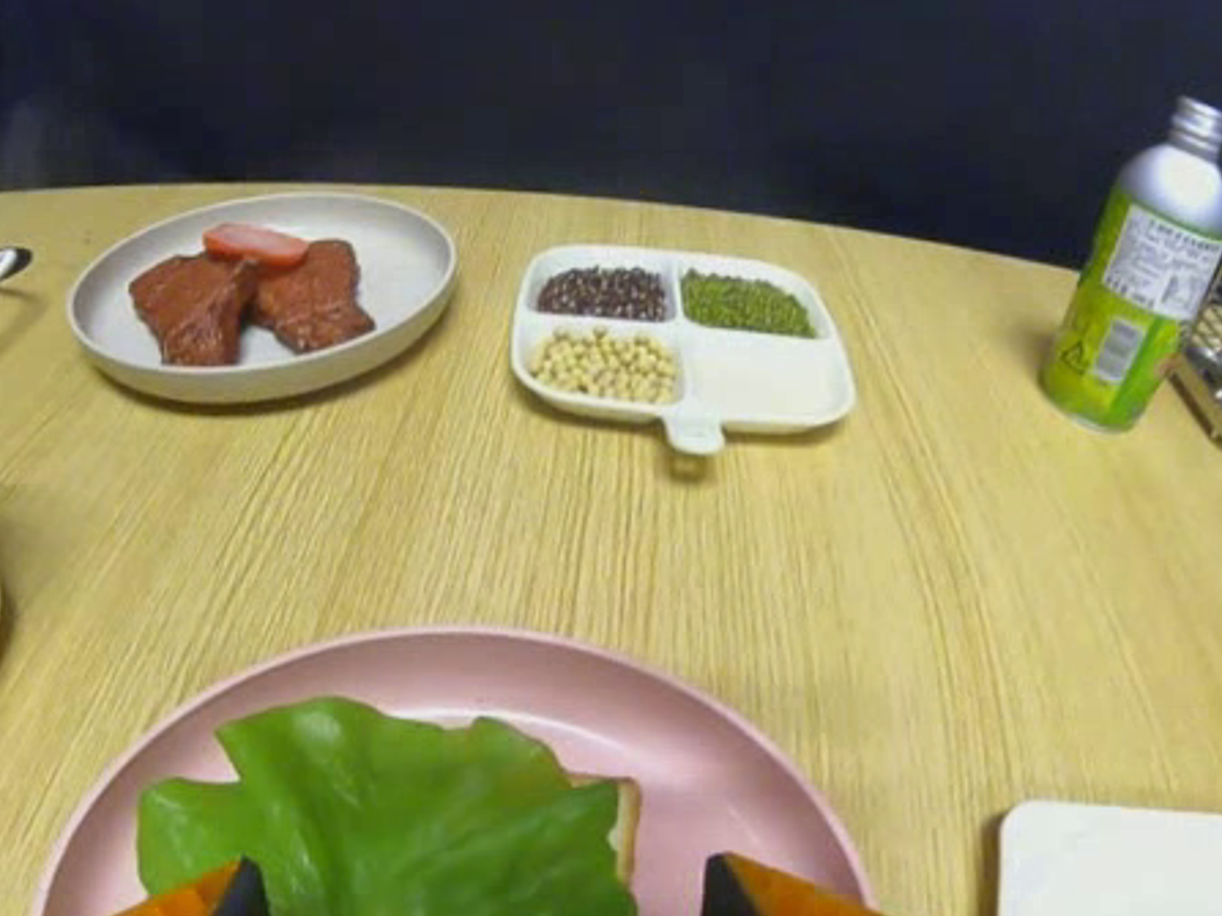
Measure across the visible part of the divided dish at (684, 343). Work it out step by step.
Actual size ≈ 16.7 cm
Opposite edges: (509, 334), (852, 369)
Size in the image = √((852 − 509)² + (369 − 334)²) = 345 px
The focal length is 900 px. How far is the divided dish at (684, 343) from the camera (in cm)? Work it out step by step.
Depth = focal length × actual size ÷ size in the image = 900 × 16.7 ÷ 345 = 43.6 cm
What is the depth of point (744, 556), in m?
0.323
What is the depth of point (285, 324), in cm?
42.1
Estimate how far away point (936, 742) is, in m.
0.256
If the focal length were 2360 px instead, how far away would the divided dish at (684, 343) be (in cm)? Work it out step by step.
Depth = focal length × actual size ÷ size in the image = 2360 × 16.7 ÷ 345 = 114.2 cm
